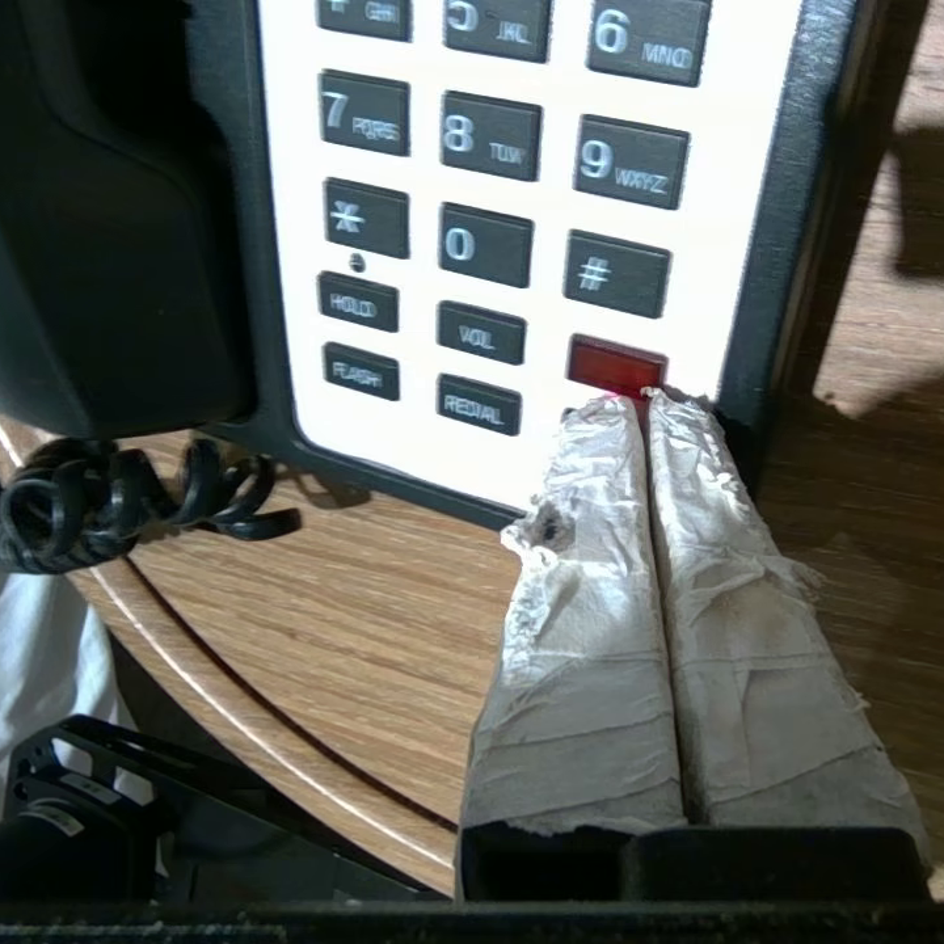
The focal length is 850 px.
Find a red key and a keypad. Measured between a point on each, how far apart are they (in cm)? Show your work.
Red key: pixel (615, 363), depth ≈ 11.6 cm
Keypad: pixel (497, 197), depth ≈ 11.0 cm
Offset in the image plane ≈ 2.6 cm
Depth offset = 11.6 - 11.0 = 0.6 cm
Total distance = sqrt(offset in the image plane^2 + depth offset^2) = sqrt(2.6^2 + 0.6^2) = 2.7 cm
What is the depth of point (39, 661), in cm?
63.9
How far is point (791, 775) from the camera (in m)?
0.076
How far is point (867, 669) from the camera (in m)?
0.151
